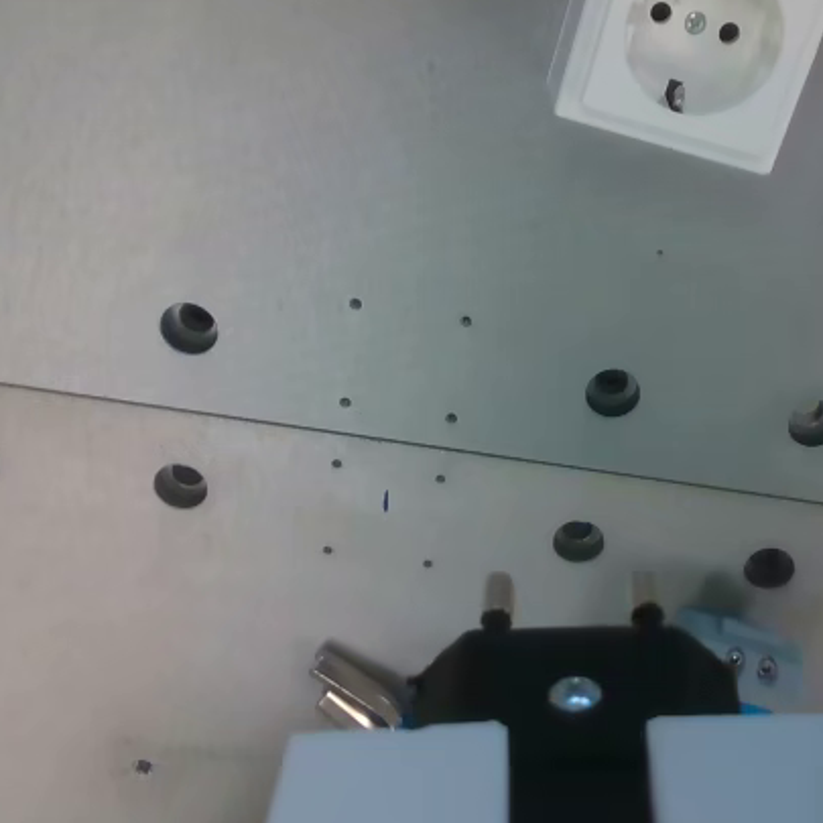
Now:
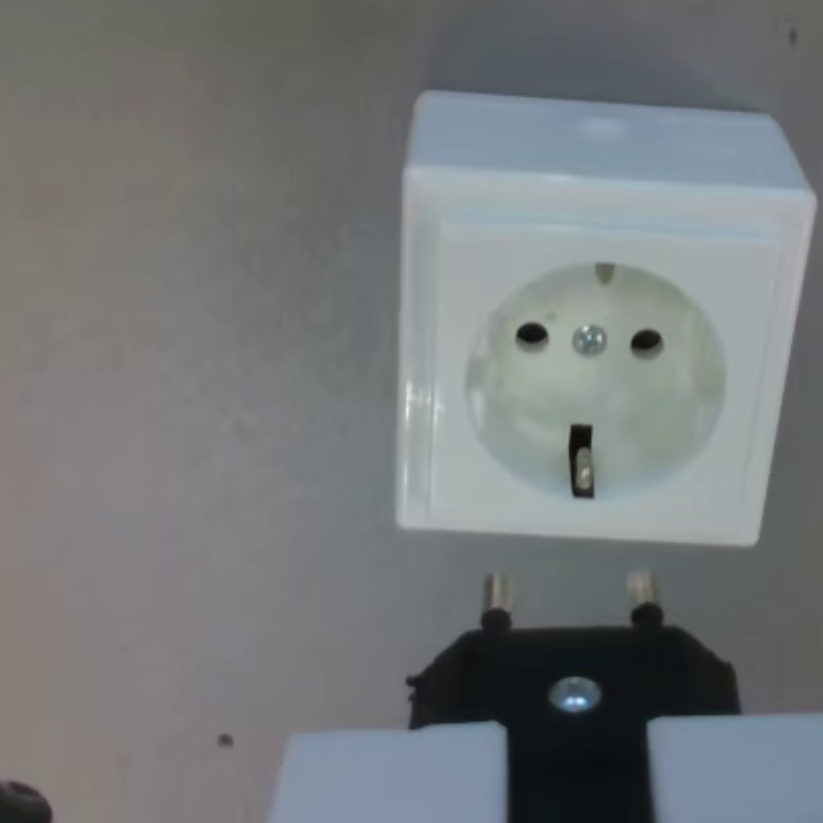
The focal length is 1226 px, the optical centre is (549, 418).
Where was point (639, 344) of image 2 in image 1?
[723, 34]
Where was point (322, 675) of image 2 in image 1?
[436, 269]
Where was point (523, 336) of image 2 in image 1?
[654, 14]
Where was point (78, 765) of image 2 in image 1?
[249, 304]
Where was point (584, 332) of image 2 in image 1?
[692, 17]
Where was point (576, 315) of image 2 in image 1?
[691, 3]
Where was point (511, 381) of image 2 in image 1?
[641, 40]
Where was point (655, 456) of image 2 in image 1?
[722, 98]
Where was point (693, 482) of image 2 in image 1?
[744, 115]
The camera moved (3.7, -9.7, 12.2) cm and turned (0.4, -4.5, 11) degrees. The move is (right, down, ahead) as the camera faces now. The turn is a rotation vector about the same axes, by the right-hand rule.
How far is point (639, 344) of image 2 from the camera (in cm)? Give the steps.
Match in image 1: (723, 34)
Lens distortion: small
With the camera's turn undone = (723, 34) rotated by (-0.4, 4.5, -11) degrees = (744, 3)
Shift in y = 3 - 344 = -341 px
Pixels from centre = 3 - 418 = -415 px
Depth = (focal length · move down - pixels from centre · move ahead) / shift = (1226 · (-9.7) - (-415) · 12.2) / (-341) = (-11892.2 - (-5063)) / (-341) = -6829.2 / (-341) = 20.0 cm
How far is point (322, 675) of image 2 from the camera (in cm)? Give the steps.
Match in image 1: (436, 269)
Lens distortion: small
With the camera's turn undone = (436, 269) rotated by (-0.4, 4.5, -11) degrees = (507, 293)
Shift in y = 293 - 675 = -382 px
Pixels from centre = 293 - 418 = -125 px
Depth = (focal length · move down - pixels from centre · move ahead) / shift = (1226 · (-9.7) - (-125) · 12.2) / (-382) = (-11892.2 - (-1525)) / (-382) = -10367.2 / (-382) = 27.1 cm
